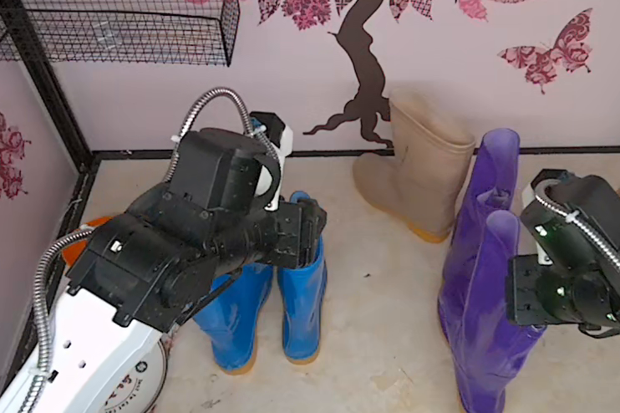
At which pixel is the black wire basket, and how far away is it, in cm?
(95, 17), 123.6 cm
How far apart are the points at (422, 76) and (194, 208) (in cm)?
77.6
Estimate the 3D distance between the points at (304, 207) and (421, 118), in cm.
41.7
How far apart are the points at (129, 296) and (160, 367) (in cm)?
54.0
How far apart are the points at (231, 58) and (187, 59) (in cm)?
6.5
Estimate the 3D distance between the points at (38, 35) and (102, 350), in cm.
85.1
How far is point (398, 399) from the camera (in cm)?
90.8
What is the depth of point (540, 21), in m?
1.065
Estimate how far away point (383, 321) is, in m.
0.986
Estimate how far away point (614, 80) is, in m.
1.180
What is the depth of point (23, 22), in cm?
99.6
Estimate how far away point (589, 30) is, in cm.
108.8
